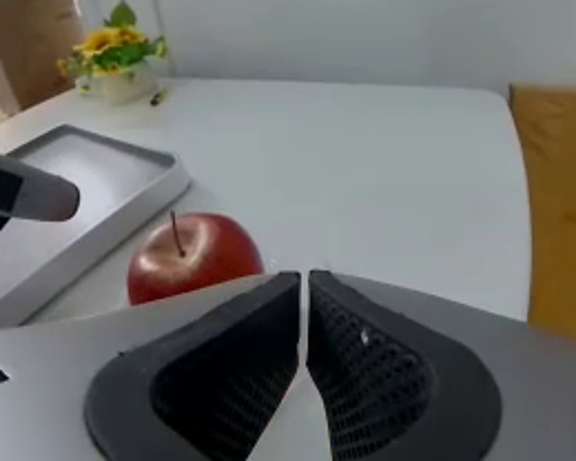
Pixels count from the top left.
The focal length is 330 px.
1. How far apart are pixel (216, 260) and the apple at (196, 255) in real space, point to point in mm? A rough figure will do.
They're about 11 mm apart.
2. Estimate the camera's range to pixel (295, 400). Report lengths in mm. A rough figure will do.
It's roughly 193 mm from the lens.
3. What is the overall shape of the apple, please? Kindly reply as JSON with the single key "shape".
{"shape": "round"}
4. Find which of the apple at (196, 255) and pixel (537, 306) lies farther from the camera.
Pixel (537, 306).
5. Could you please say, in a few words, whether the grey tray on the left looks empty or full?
It looks empty
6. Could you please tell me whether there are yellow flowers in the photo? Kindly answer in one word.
Yes
